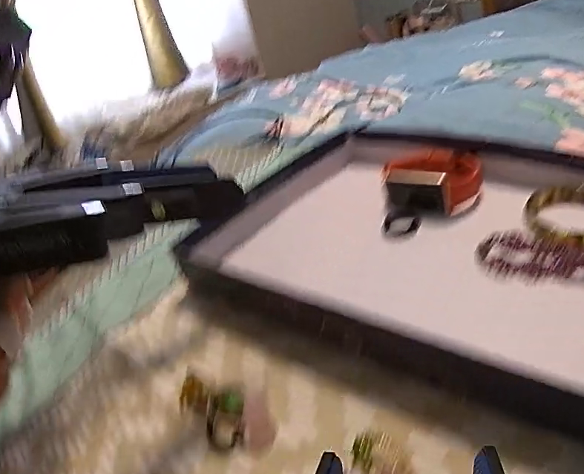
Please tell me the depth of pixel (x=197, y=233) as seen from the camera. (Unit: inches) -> 11.7 in
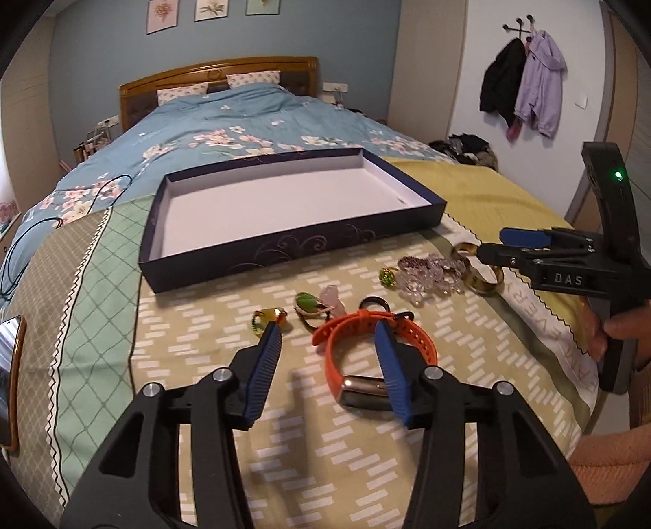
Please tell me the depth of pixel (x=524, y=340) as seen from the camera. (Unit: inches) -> 6.0 in
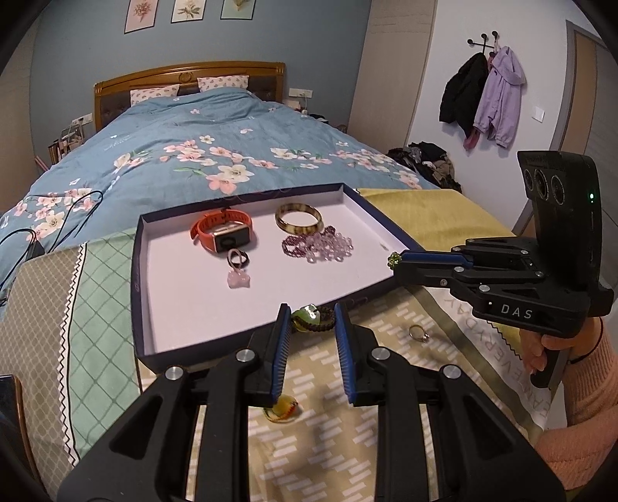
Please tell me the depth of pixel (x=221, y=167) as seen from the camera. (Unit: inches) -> 21.6 in
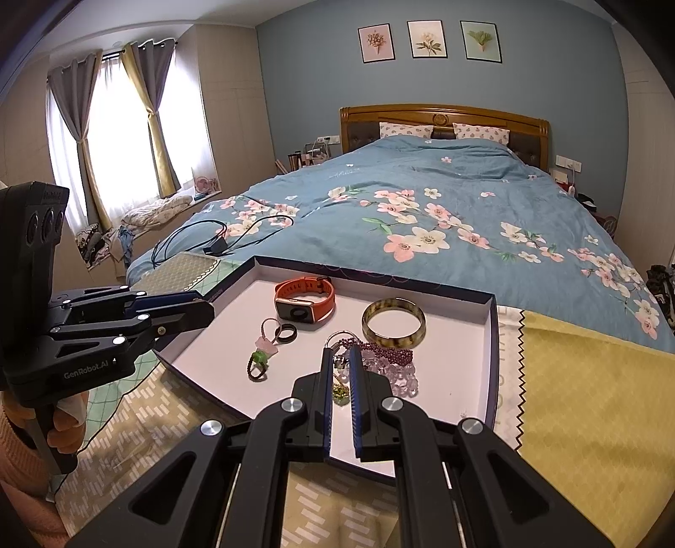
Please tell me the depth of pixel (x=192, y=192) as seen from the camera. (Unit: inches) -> 85.1 in
